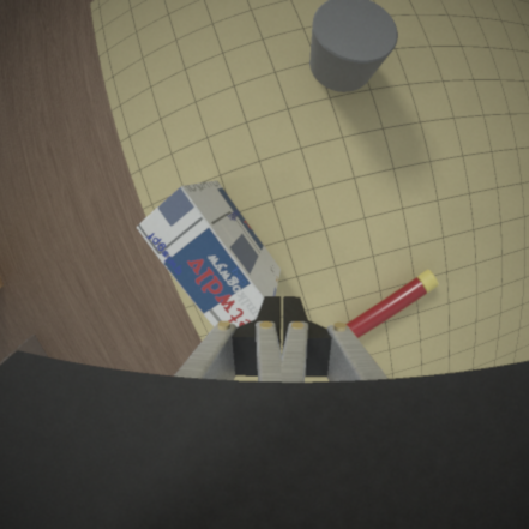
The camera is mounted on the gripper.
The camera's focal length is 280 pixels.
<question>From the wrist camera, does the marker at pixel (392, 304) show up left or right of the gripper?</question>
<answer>right</answer>
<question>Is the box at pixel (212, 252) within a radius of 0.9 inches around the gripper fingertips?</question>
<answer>no</answer>
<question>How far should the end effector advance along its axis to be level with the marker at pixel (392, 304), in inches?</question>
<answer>3.5 inches</answer>
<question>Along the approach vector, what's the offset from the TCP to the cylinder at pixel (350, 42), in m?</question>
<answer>0.032 metres</answer>
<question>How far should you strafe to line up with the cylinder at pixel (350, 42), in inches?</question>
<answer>right by 1.5 inches</answer>
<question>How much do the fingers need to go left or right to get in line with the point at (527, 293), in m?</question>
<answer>right by 0.268 metres</answer>
